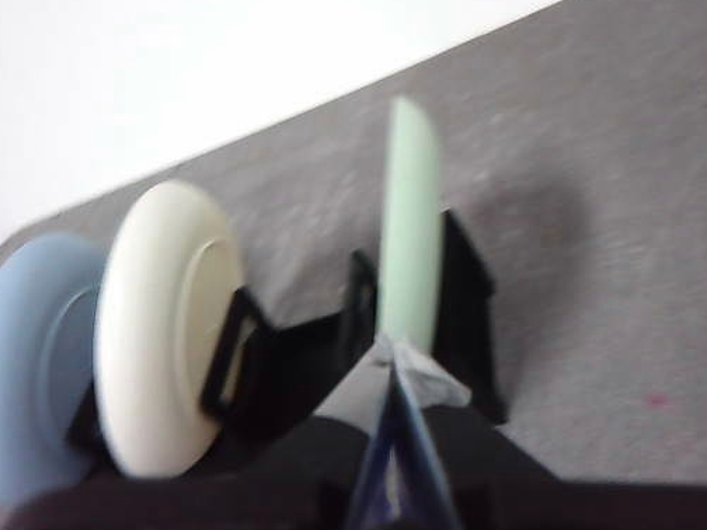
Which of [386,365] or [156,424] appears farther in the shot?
[156,424]

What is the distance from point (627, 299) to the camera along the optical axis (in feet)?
1.27

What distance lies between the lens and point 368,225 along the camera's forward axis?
23.14 inches

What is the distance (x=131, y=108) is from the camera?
0.87 metres

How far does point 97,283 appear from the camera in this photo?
0.49m

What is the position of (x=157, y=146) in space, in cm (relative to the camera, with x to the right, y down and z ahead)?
(-27.6, -16.8, 90.9)

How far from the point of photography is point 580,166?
491 mm

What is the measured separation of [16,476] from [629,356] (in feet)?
1.24

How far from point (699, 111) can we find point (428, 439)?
0.47m

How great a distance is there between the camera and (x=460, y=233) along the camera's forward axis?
1.325ft

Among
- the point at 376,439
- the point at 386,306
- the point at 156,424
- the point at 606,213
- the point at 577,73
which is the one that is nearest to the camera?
the point at 376,439

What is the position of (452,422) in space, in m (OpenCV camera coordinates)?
(0.015, 0.023, 0.095)

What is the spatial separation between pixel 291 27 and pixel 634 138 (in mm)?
444

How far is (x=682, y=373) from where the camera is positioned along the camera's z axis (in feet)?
1.11

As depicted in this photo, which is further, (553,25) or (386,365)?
(553,25)

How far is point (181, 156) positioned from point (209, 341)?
1.795ft

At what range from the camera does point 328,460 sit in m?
0.09

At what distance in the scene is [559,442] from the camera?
1.154 ft

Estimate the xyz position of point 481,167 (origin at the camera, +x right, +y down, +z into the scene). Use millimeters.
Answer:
(115, -87, 556)

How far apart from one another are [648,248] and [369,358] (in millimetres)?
343

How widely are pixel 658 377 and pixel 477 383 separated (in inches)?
3.93

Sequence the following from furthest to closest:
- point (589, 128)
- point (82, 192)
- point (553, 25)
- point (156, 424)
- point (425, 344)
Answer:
point (82, 192) > point (553, 25) > point (589, 128) > point (156, 424) > point (425, 344)

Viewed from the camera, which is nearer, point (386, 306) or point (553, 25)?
point (386, 306)
